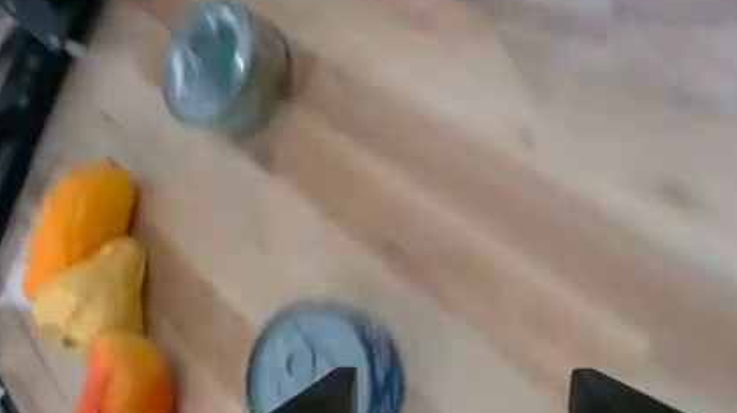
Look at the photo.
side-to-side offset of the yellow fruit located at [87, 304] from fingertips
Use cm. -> Around 22.4cm to the left.
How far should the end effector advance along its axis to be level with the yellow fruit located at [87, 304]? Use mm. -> Looks like 253mm.
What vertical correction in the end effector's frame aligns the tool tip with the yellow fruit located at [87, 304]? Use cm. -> It's 8.4cm down.
